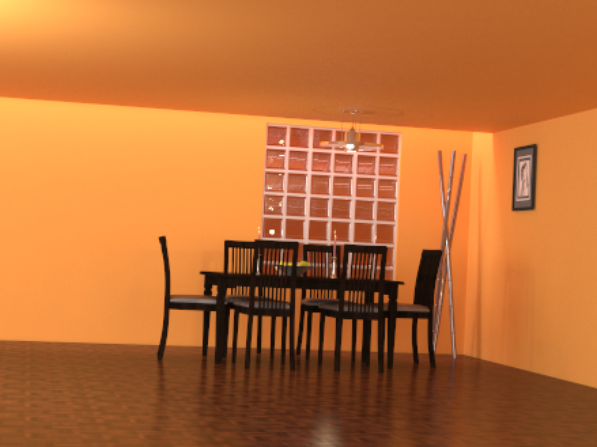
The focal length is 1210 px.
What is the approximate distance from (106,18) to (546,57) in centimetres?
209

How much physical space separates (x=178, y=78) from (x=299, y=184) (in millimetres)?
2409

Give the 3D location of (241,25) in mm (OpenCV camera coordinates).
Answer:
(-252, -878, 5313)

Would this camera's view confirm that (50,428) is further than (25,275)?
No

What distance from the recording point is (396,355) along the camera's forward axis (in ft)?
29.9

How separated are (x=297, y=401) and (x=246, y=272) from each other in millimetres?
2809

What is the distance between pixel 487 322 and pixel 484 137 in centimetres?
143

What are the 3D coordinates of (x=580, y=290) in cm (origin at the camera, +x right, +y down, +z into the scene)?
(177, 42, 758)

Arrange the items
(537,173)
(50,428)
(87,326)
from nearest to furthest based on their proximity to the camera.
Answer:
(50,428), (537,173), (87,326)

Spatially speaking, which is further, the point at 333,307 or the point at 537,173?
the point at 537,173

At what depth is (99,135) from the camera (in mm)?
8926

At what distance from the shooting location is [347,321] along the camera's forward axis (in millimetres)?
9314

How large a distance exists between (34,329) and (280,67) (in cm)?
339

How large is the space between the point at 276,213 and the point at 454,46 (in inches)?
150

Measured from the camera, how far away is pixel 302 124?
926 cm

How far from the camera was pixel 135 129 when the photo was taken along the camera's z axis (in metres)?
8.98

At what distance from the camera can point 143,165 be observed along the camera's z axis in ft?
29.5

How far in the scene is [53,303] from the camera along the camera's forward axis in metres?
8.83

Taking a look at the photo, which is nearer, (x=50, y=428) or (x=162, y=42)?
(x=50, y=428)

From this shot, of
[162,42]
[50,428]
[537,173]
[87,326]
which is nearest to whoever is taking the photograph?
[50,428]

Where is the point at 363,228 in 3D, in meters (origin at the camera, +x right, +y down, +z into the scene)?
(0.51, 0.04, 9.37)

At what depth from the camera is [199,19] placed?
5.24 meters

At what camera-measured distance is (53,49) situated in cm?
622
